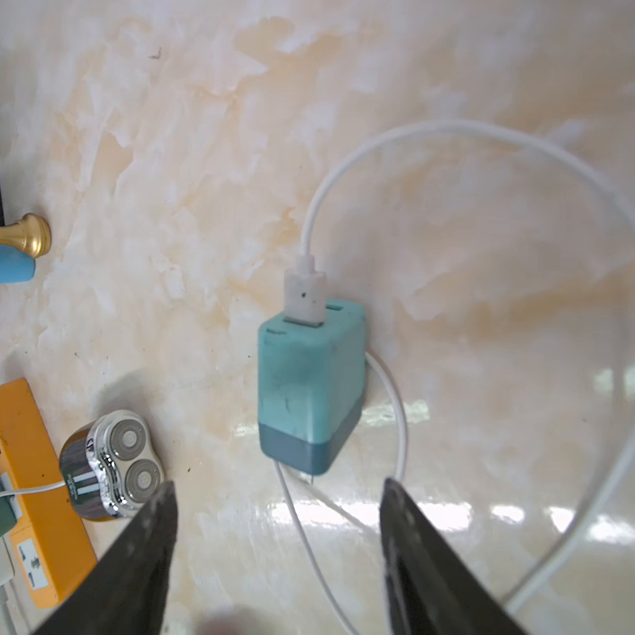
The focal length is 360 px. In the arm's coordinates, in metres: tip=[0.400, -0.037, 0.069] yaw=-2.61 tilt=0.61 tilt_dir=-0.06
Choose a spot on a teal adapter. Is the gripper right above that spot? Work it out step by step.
Teal adapter: at (312, 364)
Spot straight below the gripper: (310, 469)
Error right in the image ~ 0.001 m
Error up in the image ~ 0.033 m
Image right, in the arm's axes = (cos(yaw), sin(yaw)) = (cos(-2.61), sin(-2.61)) = (-0.862, -0.507)
Image up, in the arm's axes = (-sin(yaw), cos(yaw)) = (0.507, -0.862)
Move = error right * image right + error up * image up = 0.001 * (-0.862, -0.507) + 0.033 * (0.507, -0.862) = (0.016, -0.029) m
Target = tip + move = (0.400, -0.037) + (0.016, -0.029) = (0.416, -0.066) m
Length of the move = sqrt(0.016**2 + (-0.029)**2) = 0.033 m
Lined up (within 0.02 m)? 0.033 >= 0.02, so no
